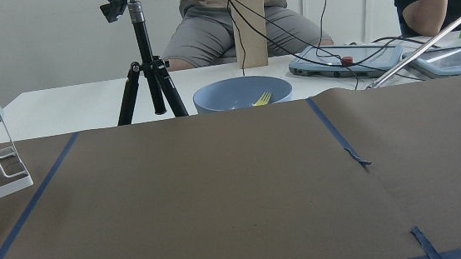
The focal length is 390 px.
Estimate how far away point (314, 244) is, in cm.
35.8
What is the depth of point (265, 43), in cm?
120.1
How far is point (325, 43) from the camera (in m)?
1.36
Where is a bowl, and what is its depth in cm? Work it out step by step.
Location: (234, 93)
Endpoints: (193, 99), (291, 85)
Apparent span = sqrt((291 - 193)**2 + (99 - 85)**2) = 99 px
True span ~ 19.7 cm
Depth = focal length * true span / apparent span = 390 * 19.7 / 99 = 77.6 cm
